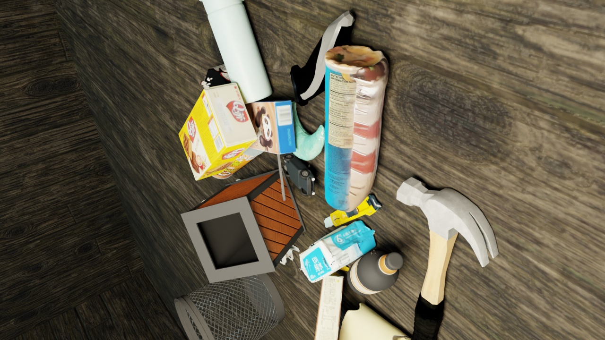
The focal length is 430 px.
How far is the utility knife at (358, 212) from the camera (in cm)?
73.5
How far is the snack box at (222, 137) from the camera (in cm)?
81.8
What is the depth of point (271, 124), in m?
0.752
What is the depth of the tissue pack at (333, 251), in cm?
74.1
